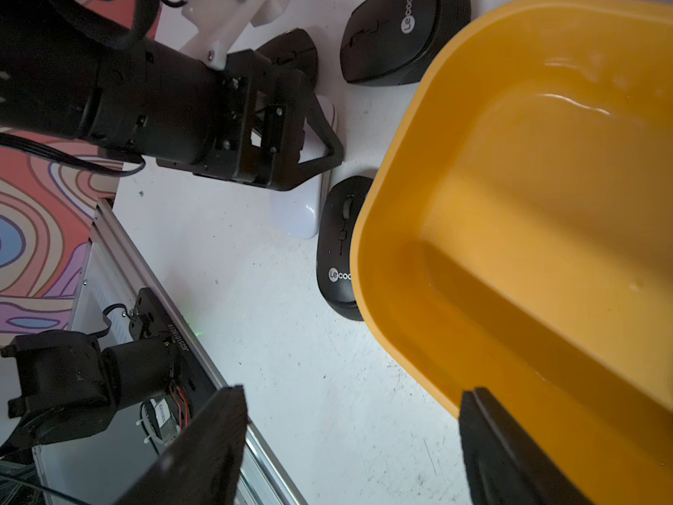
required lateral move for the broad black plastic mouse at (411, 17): right
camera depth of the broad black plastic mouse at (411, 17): 8 in
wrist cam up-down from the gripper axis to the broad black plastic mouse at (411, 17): 4 in up
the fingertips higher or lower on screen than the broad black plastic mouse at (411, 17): lower
